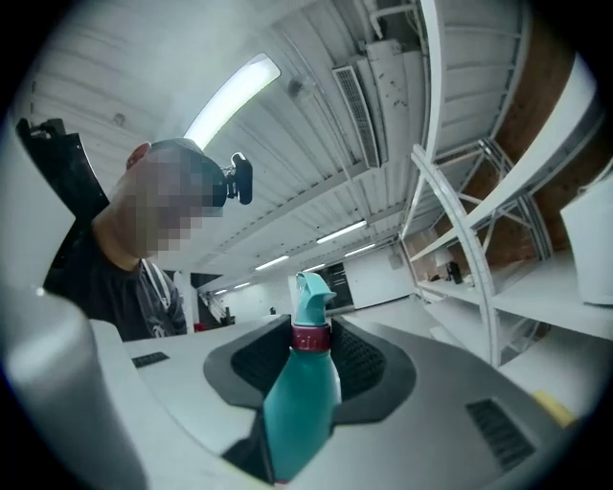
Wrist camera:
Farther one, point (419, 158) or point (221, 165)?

point (221, 165)

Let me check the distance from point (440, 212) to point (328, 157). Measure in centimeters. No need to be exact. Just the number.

175

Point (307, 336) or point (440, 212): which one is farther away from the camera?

point (440, 212)

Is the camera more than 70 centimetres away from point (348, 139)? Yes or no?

yes

